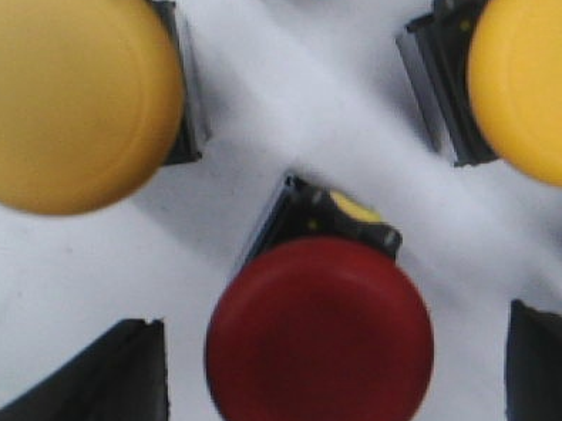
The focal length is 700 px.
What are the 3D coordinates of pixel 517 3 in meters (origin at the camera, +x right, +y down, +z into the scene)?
(0.037, -0.032, 0.107)

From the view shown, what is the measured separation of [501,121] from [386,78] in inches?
2.96

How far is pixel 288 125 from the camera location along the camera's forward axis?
0.184m

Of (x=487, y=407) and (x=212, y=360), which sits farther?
(x=487, y=407)

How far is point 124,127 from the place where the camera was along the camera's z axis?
108 millimetres

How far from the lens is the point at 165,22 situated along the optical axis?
152 mm

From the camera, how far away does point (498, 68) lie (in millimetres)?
108

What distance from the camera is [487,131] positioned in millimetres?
112

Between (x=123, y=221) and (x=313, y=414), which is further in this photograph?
(x=123, y=221)

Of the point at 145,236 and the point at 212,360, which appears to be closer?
the point at 212,360

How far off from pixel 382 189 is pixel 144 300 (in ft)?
0.231

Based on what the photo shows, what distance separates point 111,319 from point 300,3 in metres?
0.097

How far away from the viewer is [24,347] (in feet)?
0.633

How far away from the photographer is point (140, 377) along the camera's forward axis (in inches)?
4.26

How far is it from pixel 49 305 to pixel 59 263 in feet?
0.038

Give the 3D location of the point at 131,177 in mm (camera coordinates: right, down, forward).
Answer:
(-23, -5, 111)

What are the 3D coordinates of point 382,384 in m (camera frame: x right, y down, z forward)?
(0.017, 0.029, 0.115)

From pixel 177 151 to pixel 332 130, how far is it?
1.97 inches

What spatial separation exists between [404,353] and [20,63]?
75 mm

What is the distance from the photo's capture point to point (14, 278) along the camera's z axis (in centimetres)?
19.0

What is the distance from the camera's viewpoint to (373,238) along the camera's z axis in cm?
14.5
